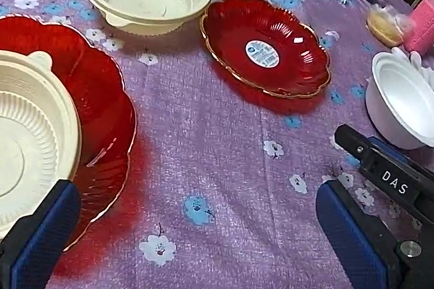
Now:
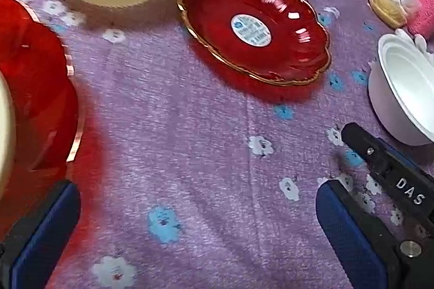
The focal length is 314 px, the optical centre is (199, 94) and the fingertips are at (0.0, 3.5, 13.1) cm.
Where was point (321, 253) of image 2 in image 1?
[327, 236]
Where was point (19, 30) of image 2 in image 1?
[76, 52]
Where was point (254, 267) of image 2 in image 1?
[271, 245]
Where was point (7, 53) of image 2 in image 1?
[64, 71]
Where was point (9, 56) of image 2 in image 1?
[67, 73]
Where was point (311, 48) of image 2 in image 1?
[314, 68]
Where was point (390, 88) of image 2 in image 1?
[383, 99]
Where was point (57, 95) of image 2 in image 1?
[108, 106]
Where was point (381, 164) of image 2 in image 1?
[369, 160]
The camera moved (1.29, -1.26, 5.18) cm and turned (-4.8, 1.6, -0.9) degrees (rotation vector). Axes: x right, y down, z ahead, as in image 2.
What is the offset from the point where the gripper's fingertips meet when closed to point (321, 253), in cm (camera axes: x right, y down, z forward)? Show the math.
In image 1: (327, 236)
Lens distortion: significant, but it mostly cancels in the depth
Corrected for the turn = (327, 236) rotated by (4.8, -1.6, 0.9) degrees = (311, 206)
Parallax in y = 206 - 253 = -47 px
Pixels from centre = 206 - 94 = 112 px
Depth = (focal length * move down - pixels from centre * move ahead) / parallax = (314 * (-1.26) - 112 * 5.18) / (-47) = (-395.64 - 580.16) / (-47) = -975.8 / (-47) = 20.8 cm
Right of the camera ~ 9.5 cm
Down from the camera ~ 12.4 cm
Offset = (right, down, depth) - fingertips = (9.5, 12.4, 20.8) - (0.0, 3.5, 13.1) = (9.5, 8.9, 7.7) cm
If I closed now, would that point be between the fingertips? no
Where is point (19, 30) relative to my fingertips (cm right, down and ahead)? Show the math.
In image 1: (76, 52)
Lens distortion: too large to triangulate
Depth by eye ~ 17.8 cm
Right of the camera ~ -11.7 cm
Down from the camera ~ -4.2 cm
Offset = (right, down, depth) - fingertips = (-11.7, -4.2, 17.8) - (0.0, 3.5, 13.1) = (-11.7, -7.7, 4.7) cm
If I closed now, would that point be between the fingertips? no
